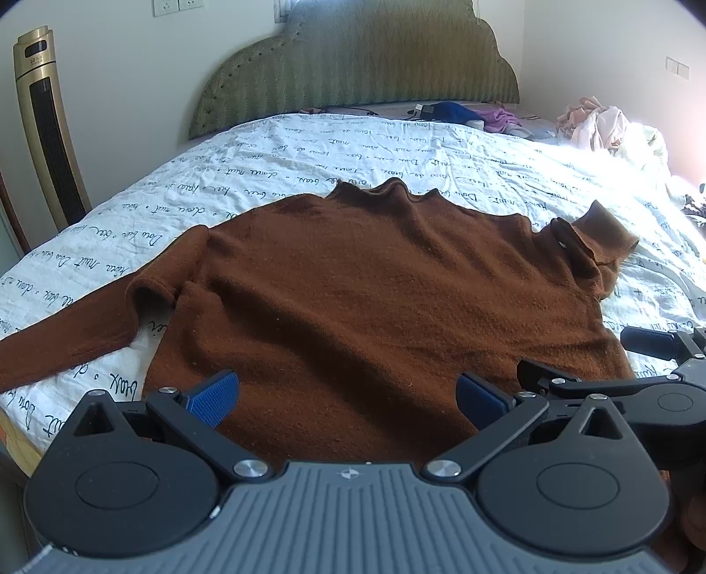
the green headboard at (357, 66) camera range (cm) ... 112.2
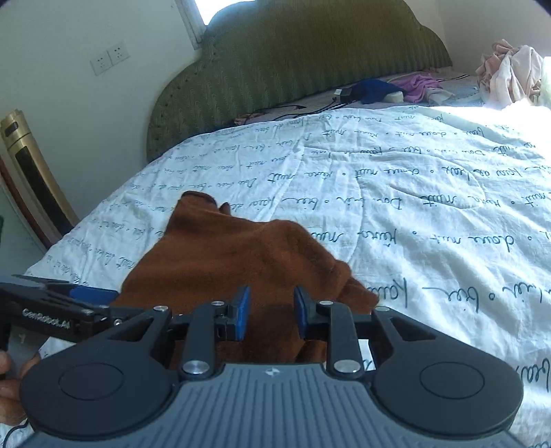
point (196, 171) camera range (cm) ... 51.3
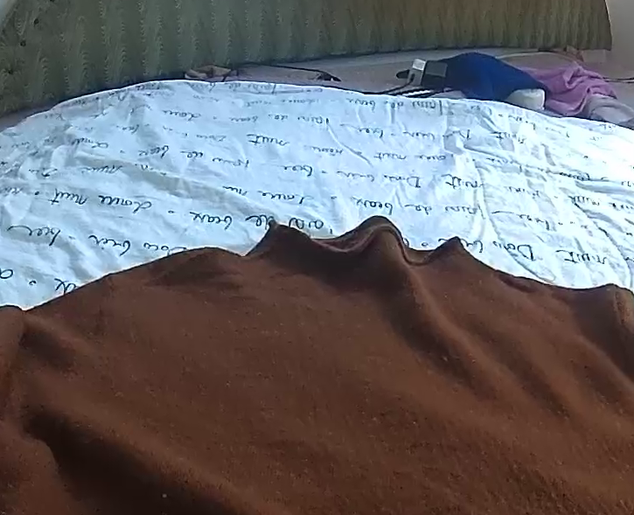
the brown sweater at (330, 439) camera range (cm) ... 29.7
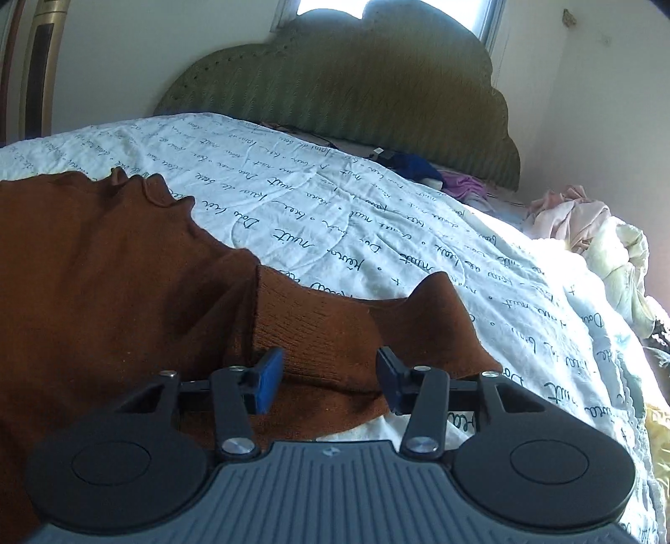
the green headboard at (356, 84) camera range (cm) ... 110.4
